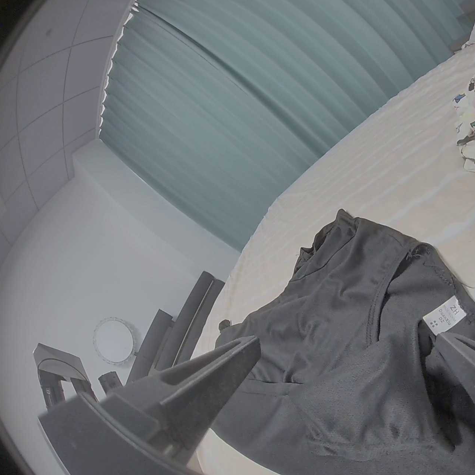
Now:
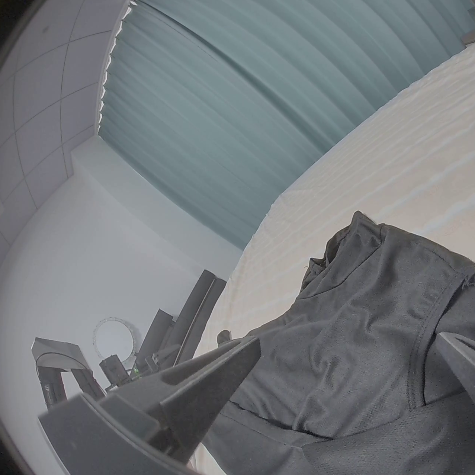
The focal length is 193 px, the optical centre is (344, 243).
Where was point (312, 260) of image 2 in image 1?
[302, 249]
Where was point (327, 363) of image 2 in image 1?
[310, 326]
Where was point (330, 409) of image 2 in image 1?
[312, 361]
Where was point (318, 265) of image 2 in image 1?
[307, 253]
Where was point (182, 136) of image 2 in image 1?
[182, 141]
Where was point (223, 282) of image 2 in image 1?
[221, 282]
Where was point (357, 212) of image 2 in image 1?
[340, 210]
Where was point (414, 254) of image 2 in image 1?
[378, 239]
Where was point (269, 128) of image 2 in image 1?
[267, 134]
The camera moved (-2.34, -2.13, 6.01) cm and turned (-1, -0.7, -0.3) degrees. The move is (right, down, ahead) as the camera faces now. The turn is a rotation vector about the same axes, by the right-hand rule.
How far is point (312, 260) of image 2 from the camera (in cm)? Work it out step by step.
In image 1: (302, 249)
Lens distortion: small
Corrected for the turn = (302, 249) rotated by (1, 0.7, 0.3) degrees = (304, 245)
Disparity in y = 245 - 260 = -15 px
Pixels from centre = 245 - 243 = 2 px
Depth = (focal length * move down - pixels from centre * move ahead) / disparity = (193 * (-2.13) - 2 * 6.01) / (-15) = (-411.09 - 12.02) / (-15) = -423.11 / (-15) = 28.2 cm
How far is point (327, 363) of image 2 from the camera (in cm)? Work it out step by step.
In image 1: (310, 326)
Lens distortion: too large to triangulate
Depth by eye ≈ 17.9 cm
